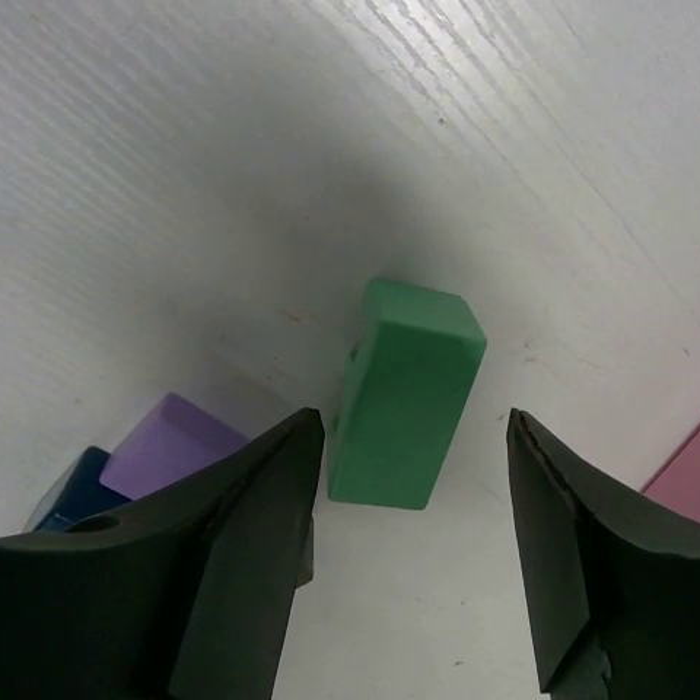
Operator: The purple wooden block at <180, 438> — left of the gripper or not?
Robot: Yes.
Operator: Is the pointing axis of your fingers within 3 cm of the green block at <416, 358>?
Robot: Yes.
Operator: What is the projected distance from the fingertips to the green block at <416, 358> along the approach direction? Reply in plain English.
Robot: Around 1.0 cm forward.
